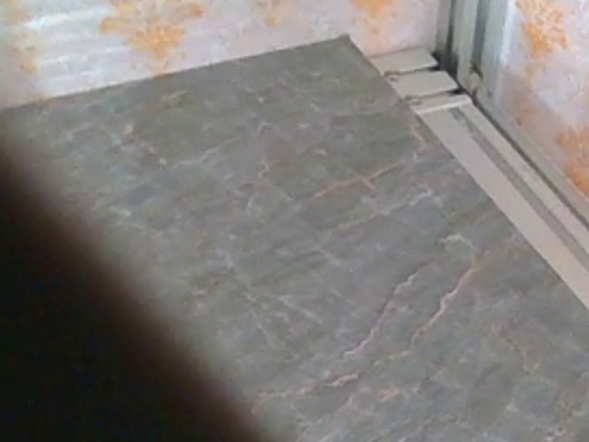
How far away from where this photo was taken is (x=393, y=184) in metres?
0.458

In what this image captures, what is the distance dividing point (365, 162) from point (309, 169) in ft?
0.102

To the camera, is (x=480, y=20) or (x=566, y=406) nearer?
(x=566, y=406)

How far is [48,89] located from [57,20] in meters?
0.042

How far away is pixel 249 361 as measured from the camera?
0.371m

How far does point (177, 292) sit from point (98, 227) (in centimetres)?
6.3

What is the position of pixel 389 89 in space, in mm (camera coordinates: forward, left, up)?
(525, -59, 80)

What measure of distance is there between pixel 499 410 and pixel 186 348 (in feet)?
0.456

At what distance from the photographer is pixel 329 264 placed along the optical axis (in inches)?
16.29

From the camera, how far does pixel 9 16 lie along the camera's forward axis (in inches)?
19.24

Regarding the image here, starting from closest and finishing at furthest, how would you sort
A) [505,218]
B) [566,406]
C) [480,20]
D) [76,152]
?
[566,406], [505,218], [76,152], [480,20]

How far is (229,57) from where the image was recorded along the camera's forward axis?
550 millimetres

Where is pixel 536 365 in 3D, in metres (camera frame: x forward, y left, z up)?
(0.362, -0.108, -0.064)

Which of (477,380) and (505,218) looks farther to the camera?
(505,218)

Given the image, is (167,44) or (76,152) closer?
(76,152)

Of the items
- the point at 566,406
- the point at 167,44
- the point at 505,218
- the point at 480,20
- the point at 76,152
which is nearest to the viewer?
the point at 566,406

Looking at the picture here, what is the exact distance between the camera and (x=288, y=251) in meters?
0.421

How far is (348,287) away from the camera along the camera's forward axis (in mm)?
402

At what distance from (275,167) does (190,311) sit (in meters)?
0.111

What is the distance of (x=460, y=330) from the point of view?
14.94 inches

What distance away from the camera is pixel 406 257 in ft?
1.366

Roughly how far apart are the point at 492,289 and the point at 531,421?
0.253 feet

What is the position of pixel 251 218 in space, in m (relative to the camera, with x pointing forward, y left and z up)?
(0.440, 0.021, 0.000)
